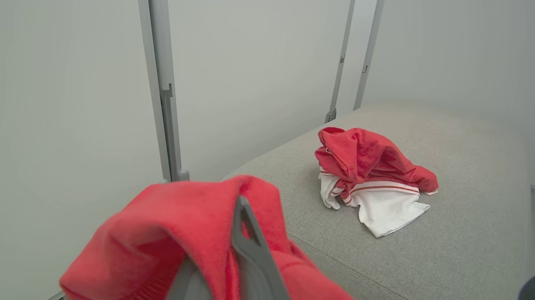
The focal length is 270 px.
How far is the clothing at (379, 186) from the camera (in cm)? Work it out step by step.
Physical span ≈ 20.0 cm
Opposite edges: (318, 149), (422, 213)
Apparent span = sqrt((422 - 318)^2 + (213 - 149)^2) = 122 px
Distance from the camera = focal length * physical span / apparent span = 270 * 20.0 / 122 = 44.3 cm
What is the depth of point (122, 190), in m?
0.70
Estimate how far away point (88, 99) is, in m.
0.56
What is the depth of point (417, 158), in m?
0.61
